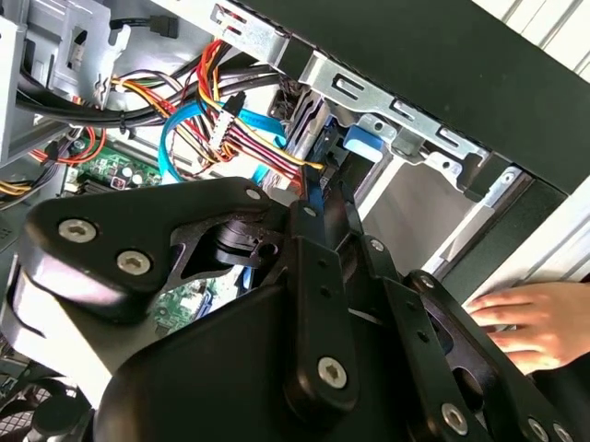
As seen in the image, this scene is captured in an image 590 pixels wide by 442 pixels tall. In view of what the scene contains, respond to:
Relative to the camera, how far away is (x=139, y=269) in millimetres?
70

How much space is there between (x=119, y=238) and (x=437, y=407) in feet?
0.23

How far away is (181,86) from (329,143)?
0.502 feet

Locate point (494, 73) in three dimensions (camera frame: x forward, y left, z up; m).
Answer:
(0.127, -0.071, 0.052)

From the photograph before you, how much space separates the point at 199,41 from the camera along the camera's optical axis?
0.899 ft

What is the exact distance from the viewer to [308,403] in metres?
0.06

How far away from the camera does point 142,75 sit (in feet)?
0.87

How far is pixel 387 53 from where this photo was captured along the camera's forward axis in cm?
12.4

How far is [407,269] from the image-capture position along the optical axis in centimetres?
22.7

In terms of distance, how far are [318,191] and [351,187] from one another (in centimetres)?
3.3

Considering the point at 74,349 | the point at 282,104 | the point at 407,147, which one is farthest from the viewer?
the point at 282,104

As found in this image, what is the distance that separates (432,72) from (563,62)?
24.5 centimetres

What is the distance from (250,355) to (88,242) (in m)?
0.04

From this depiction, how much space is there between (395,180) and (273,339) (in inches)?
9.67

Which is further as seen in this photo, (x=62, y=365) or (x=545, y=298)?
(x=545, y=298)

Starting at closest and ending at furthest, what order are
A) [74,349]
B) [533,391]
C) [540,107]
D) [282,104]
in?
[74,349]
[533,391]
[540,107]
[282,104]

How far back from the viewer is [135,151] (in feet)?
1.01

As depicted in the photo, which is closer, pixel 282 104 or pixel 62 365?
pixel 62 365

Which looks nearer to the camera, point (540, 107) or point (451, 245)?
point (540, 107)

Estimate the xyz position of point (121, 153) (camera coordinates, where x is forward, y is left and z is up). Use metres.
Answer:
(0.308, 0.147, 0.056)

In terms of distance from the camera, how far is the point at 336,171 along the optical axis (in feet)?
0.52

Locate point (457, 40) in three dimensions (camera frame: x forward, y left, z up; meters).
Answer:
(0.122, -0.055, 0.060)

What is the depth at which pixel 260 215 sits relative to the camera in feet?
0.36
